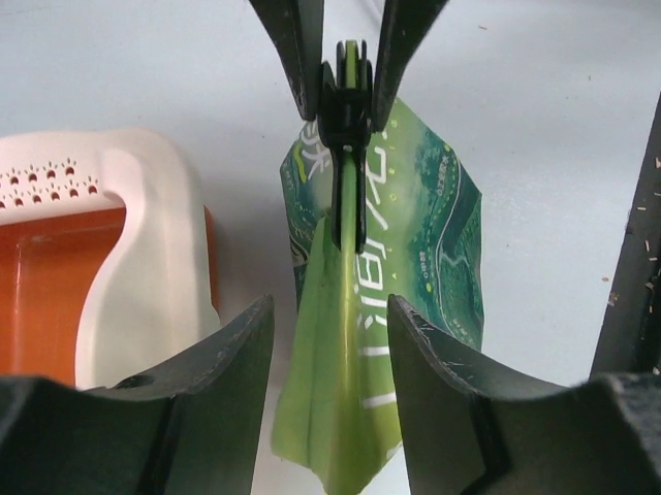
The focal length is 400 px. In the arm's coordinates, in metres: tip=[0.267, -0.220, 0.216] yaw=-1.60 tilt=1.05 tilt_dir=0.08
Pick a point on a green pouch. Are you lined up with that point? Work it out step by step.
Green pouch: at (338, 411)
Spot straight below the gripper: (334, 297)
Offset right in the picture ≈ 0.003 m
Offset up in the picture ≈ -0.039 m
Picture right, in the arm's axes = (cos(yaw), sin(yaw)) = (cos(-1.60), sin(-1.60)) = (-0.029, -1.000)
Picture up, in the arm's axes = (-sin(yaw), cos(yaw)) = (1.000, -0.029)
Move = offset right × picture right + offset up × picture up = 0.003 × (-0.029, -1.000) + (-0.039) × (1.000, -0.029) = (-0.039, -0.002) m
Goal = tip + move = (0.267, -0.220) + (-0.039, -0.002) = (0.228, -0.222) m
Distance to move = √((-0.039)² + (-0.002)²) = 0.039 m
Lined up (within 0.02 m)? 0.039 ≥ 0.02, so no
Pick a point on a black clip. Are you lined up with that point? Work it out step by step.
Black clip: at (345, 100)
Spot straight below the gripper: (334, 297)
Offset right in the picture ≈ 0.005 m
Offset up in the picture ≈ 0.077 m
Picture right, in the arm's axes = (cos(yaw), sin(yaw)) = (cos(-1.60), sin(-1.60)) = (-0.029, -1.000)
Picture up, in the arm's axes = (-sin(yaw), cos(yaw)) = (1.000, -0.029)
Move = offset right × picture right + offset up × picture up = 0.005 × (-0.029, -1.000) + 0.077 × (1.000, -0.029) = (0.077, -0.007) m
Goal = tip + move = (0.267, -0.220) + (0.077, -0.007) = (0.344, -0.227) m
Distance to move = √(0.077² + (-0.007)²) = 0.077 m
Lined up (within 0.02 m)? 0.077 ≥ 0.02, so no
